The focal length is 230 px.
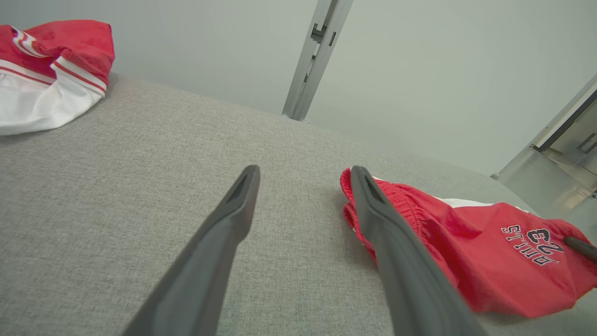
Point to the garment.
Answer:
[466, 252]

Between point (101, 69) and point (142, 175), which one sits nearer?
point (142, 175)

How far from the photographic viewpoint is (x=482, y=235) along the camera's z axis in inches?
10.21

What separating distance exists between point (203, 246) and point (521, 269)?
1.043ft

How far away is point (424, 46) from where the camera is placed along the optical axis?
641mm

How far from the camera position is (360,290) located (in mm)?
186

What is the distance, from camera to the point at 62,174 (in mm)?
175

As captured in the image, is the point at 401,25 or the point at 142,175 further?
the point at 401,25

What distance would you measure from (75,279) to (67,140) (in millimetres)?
142

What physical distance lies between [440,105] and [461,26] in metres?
0.240

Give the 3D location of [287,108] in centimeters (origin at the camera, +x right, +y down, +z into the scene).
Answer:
(-3.6, -16.1, 70.5)

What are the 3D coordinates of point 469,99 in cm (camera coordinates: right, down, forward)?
(58.4, -21.0, 76.5)

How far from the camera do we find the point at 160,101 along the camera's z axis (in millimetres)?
309

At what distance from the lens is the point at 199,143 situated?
0.847 feet

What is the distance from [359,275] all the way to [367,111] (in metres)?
0.631

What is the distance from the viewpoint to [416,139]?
84.3 centimetres

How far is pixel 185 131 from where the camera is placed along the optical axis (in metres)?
0.268

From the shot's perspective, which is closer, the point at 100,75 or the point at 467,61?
the point at 100,75
